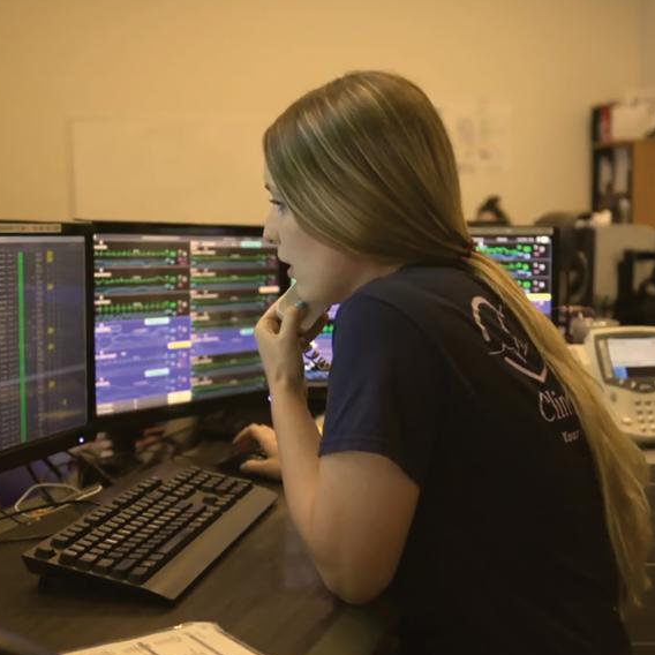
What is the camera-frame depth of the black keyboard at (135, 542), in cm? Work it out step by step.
Edges: (23, 562), (277, 495)
Actual size parallel to the image plane ≈ 35.9 cm
Size in the image = √((277 - 23)² + (562 - 495)²) = 263 px
Focal length ≈ 860 px
Distance = focal length × actual size / size in the image = 860 × 35.9 / 263 = 117.4 cm
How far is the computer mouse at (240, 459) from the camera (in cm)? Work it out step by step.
Edges: (220, 470), (257, 451)
Actual size parallel to the image plane ≈ 7.8 cm
Size in the image = √((257 - 220)² + (470 - 451)²) = 42 px
Distance = focal length × actual size / size in the image = 860 × 7.8 / 42 = 159.7 cm
